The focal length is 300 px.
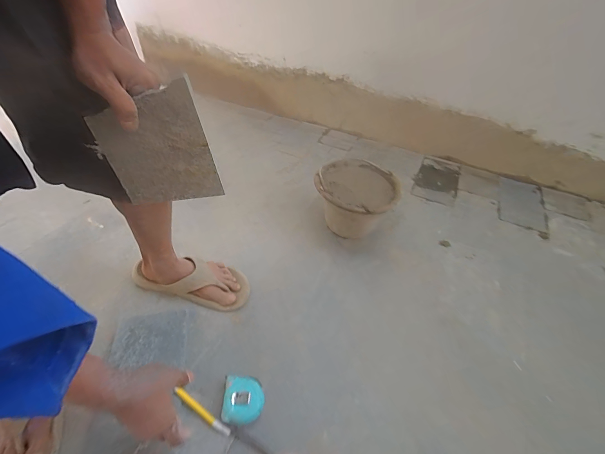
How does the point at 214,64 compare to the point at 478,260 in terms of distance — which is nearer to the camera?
the point at 478,260

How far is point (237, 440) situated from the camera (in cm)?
54.8

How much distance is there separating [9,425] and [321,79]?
55.42 inches

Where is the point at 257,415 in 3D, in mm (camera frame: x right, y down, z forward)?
(-83, 347, 552)

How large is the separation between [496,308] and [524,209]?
51.6 centimetres

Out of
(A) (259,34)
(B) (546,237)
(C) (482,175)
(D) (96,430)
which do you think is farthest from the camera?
(A) (259,34)

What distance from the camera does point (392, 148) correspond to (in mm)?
1347

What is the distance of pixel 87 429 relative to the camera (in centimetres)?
53.5

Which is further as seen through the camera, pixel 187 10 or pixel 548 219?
pixel 187 10

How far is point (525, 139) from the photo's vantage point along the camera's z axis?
3.676 ft

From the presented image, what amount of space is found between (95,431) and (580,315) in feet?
3.587

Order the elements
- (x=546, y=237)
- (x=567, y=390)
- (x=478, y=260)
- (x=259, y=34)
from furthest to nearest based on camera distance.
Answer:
(x=259, y=34) > (x=546, y=237) > (x=478, y=260) > (x=567, y=390)

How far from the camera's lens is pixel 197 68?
154.2 cm

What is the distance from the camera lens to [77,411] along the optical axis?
0.551m

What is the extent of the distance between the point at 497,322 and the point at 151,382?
76.3 centimetres

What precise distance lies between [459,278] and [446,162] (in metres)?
0.614

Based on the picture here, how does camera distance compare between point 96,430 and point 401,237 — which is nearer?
point 96,430

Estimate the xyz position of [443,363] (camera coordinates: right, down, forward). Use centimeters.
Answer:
(32.8, 31.7, 69.5)

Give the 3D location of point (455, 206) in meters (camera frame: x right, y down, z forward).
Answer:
(0.549, -0.075, 1.078)

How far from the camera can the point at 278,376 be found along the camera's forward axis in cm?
62.3

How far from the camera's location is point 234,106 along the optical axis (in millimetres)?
1543

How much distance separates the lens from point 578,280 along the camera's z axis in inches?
32.41

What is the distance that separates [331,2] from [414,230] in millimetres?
987
